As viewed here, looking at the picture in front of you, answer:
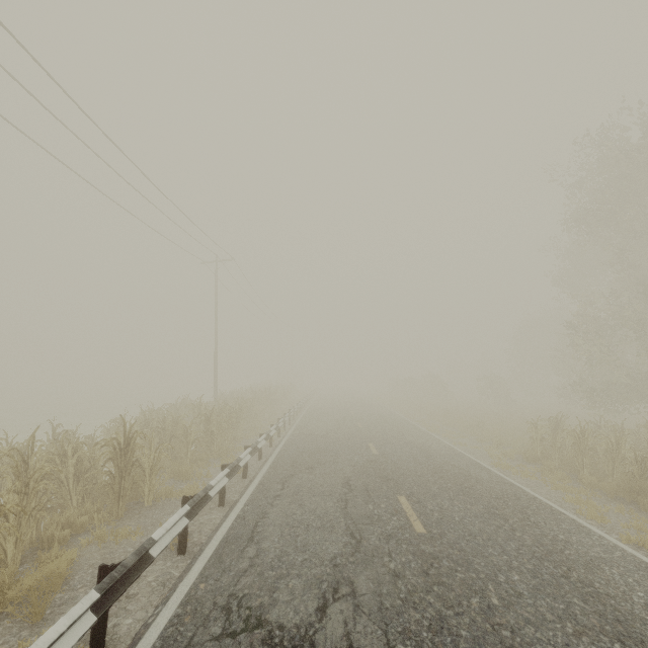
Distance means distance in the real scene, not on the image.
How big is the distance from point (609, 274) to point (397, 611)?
109 ft

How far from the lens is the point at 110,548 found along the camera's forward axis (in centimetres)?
559

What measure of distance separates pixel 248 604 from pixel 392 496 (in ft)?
14.4

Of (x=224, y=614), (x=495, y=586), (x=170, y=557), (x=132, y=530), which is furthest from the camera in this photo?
(x=132, y=530)

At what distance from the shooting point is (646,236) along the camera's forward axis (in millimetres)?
19234

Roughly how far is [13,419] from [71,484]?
22428 mm

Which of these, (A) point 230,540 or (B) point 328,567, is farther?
(A) point 230,540

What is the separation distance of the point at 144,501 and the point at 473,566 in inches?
277

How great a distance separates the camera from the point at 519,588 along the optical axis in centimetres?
437

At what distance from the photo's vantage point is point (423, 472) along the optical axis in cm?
957

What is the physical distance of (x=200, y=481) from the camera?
9.09 metres

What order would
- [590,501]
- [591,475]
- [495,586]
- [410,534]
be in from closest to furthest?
[495,586], [410,534], [590,501], [591,475]

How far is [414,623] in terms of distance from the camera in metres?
3.71

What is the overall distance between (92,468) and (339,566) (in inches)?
251

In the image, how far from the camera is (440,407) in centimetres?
2994

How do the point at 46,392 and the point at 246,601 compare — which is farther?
the point at 46,392

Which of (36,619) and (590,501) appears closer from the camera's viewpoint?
(36,619)

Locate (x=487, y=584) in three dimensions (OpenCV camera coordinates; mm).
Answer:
(2234, 3561, 4426)

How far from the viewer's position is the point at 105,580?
3213 millimetres

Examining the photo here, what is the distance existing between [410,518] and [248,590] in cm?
345

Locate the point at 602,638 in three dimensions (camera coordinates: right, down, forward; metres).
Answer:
(3.08, 3.47, 3.57)

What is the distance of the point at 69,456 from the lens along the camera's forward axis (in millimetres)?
7223
